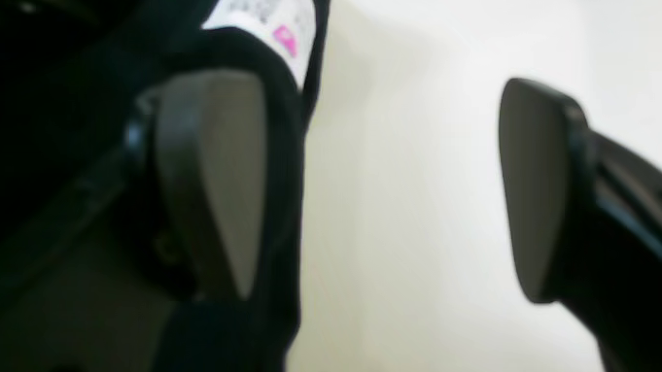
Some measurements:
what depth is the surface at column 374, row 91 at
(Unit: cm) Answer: 22
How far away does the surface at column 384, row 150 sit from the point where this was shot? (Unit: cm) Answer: 22
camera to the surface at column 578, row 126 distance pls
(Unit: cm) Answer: 8
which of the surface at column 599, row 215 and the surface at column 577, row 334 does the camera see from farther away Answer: surface at column 577, row 334
